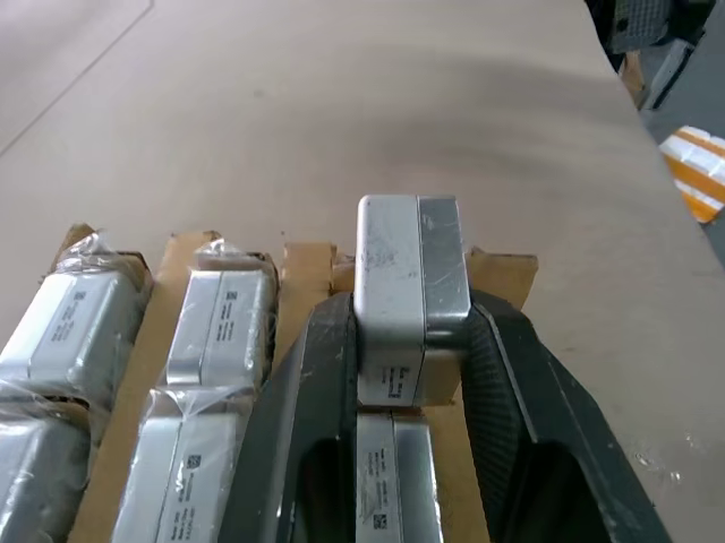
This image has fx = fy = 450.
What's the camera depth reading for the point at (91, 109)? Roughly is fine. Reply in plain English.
The z-distance from the camera to the point at (91, 109) is 0.27 metres.
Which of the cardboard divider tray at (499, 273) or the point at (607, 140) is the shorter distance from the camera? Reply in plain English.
Comparing the cardboard divider tray at (499, 273) and the point at (607, 140), the smaller distance from the camera belongs to the cardboard divider tray at (499, 273).
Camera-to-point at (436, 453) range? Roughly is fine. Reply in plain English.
The distance between the lens and the point at (436, 453) is 0.11 metres.
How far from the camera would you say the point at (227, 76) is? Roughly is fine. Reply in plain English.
The distance from the camera to the point at (227, 76) is 0.29 metres.
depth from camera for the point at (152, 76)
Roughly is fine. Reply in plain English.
The range from the camera to the point at (152, 76) is 0.29 metres.
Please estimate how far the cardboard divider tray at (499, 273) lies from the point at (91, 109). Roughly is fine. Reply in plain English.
As the crow flies, the cardboard divider tray at (499, 273) to the point at (91, 109) is 0.26 metres.
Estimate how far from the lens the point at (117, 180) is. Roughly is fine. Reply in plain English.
The camera is separated from the point at (117, 180) by 0.23 metres.
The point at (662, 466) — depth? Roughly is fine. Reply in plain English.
The distance from the camera to the point at (662, 466) is 0.14 metres.
